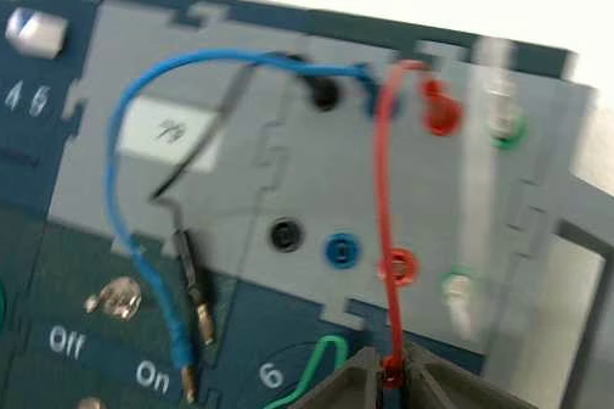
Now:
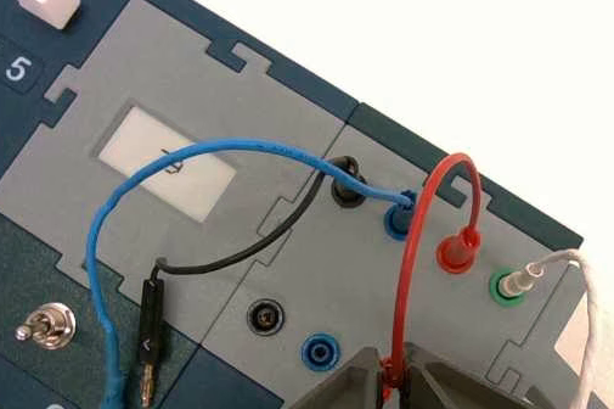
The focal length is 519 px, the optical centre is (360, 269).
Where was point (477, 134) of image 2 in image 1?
[470, 10]
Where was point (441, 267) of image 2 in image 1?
[431, 133]
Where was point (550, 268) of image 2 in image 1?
[538, 95]
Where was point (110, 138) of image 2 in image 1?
[120, 130]
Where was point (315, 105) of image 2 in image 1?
[274, 29]
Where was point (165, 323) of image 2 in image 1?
[205, 268]
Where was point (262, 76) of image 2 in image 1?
[222, 23]
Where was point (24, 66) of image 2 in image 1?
[45, 92]
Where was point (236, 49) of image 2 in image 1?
[195, 8]
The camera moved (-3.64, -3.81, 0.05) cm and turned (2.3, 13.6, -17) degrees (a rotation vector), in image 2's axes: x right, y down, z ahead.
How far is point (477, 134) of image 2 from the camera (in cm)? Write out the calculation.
Match in image 1: (470, 10)
Lens distortion: small
Without the rotation = (470, 10) rotated by (-2.3, -13.6, 17) degrees = (410, 67)
Disparity in x = 410 - 477 = -67 px
Pixels from centre = 410 - 360 = 50 px
Depth = (focal length * move right - pixels from centre * move ahead) / disparity = (519 * (-3.64) - 50 * 0.05) / (-67) = (-1889.16 - 2.5) / (-67) = -1891.66 / (-67) = 28.2 cm
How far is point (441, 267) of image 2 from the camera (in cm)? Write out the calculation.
Match in image 1: (431, 133)
Lens distortion: small
Without the rotation = (431, 133) rotated by (-2.3, -13.6, 17) degrees = (342, 164)
Disparity in y = 164 - 267 = -103 px
Pixels from centre = 164 - 269 = -105 px
Depth = (focal length * move down - pixels from centre * move ahead) / disparity = (519 * (-3.81) - (-105) * 0.05) / (-103) = (-1977.39 - (-5.25)) / (-103) = -1972.14 / (-103) = 19.1 cm
